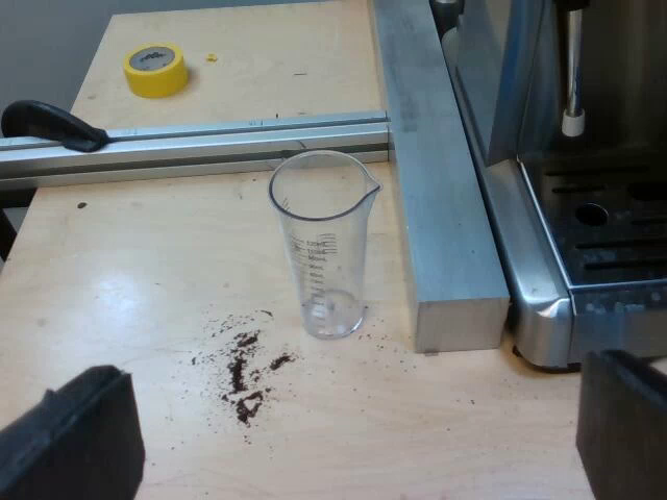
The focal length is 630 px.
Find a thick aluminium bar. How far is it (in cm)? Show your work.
Pixel: (443, 207)
Endpoints: (395, 179), (474, 169)
Apparent size = √((474 − 395)² + (179 − 169)²) = 80 px
Physical size ≈ 5.3 cm
Distance = focal length × physical size ÷ apparent size = 630 × 5.3 ÷ 80 = 41.7 cm
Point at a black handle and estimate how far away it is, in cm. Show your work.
Pixel: (52, 126)
Endpoints: (53, 141), (60, 108)
Apparent size = √((60 − 53)² + (141 − 108)²) = 34 px
Physical size ≈ 2.7 cm
Distance = focal length × physical size ÷ apparent size = 630 × 2.7 ÷ 34 = 50.0 cm
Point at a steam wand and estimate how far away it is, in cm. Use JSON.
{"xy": [572, 72], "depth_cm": 37.0}
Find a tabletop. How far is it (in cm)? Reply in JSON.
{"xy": [126, 281], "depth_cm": 43.5}
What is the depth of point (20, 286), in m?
0.437
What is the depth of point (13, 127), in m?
0.507
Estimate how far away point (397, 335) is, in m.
0.394
